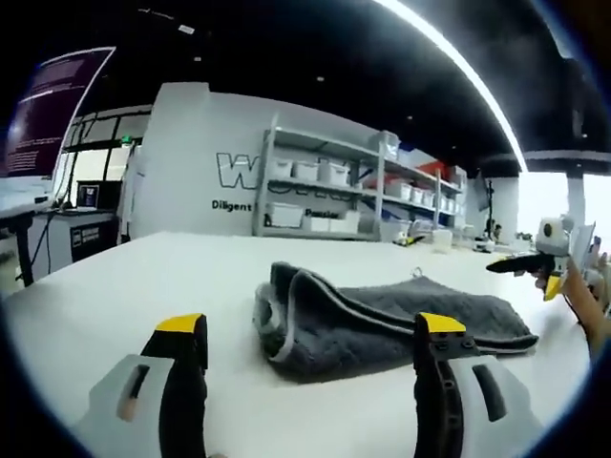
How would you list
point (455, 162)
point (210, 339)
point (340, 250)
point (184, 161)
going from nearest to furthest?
point (210, 339) < point (340, 250) < point (184, 161) < point (455, 162)

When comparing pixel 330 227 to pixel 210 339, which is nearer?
pixel 210 339

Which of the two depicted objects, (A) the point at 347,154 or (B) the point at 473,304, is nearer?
(B) the point at 473,304

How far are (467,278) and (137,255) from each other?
89.8cm

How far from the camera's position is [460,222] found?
390.5 cm

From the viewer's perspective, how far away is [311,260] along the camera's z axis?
0.584 m

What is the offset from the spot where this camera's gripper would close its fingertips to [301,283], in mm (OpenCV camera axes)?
(-6, 9, 84)

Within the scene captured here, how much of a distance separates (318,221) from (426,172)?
10.603 feet

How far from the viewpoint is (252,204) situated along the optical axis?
8.514 ft

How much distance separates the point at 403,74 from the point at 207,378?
284.2 centimetres

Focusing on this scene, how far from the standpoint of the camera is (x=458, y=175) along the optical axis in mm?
3836

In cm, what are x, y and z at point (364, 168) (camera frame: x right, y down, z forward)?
(91.2, -98.9, 318.9)

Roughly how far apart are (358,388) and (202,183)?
268.2 cm

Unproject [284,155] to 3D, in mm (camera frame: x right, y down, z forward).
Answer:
(-355, -1021, 2703)

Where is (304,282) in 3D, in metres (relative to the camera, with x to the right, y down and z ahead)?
(-0.006, 0.057, 0.207)

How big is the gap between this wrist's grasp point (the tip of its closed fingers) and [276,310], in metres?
0.068

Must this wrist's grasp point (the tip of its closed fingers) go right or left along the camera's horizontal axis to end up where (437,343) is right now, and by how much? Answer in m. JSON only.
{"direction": "right", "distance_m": 0.057}

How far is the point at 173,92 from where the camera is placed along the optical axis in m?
1.816

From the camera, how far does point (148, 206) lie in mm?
1918

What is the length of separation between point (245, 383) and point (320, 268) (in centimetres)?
39.7

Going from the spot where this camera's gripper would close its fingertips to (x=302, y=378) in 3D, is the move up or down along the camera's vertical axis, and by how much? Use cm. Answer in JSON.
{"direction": "down", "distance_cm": 7.1}

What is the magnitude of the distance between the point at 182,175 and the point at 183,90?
4.115ft

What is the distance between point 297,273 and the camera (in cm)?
21.7

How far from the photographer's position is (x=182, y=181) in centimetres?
215.8

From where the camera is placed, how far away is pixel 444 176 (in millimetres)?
4190

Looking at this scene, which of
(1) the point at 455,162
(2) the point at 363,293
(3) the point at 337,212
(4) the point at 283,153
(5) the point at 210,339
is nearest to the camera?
(5) the point at 210,339

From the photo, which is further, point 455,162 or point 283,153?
point 455,162
